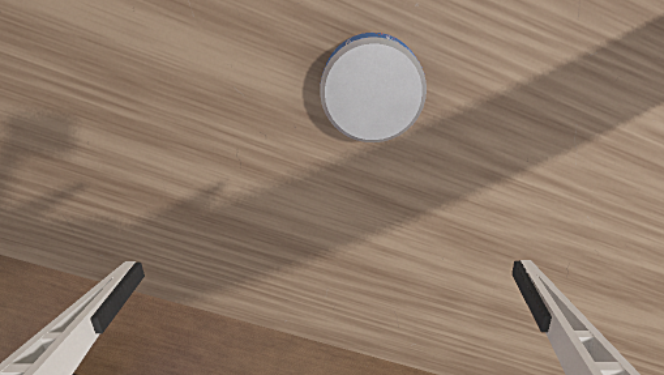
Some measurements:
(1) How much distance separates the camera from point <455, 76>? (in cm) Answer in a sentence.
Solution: In camera coordinates, point <455, 76> has a depth of 35.6 cm.
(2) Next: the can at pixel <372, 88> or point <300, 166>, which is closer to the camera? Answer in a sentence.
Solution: Between point <300, 166> and the can at pixel <372, 88>, the nearer to the camera turns out to be the can at pixel <372, 88>.
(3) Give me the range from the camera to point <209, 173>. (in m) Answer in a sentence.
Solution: Point <209, 173> sits 0.414 m from the camera.
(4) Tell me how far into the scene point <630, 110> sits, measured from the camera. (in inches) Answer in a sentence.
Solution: Along the camera's viewing axis, point <630, 110> is 14.1 in out.
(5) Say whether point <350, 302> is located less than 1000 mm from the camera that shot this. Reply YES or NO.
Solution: YES.
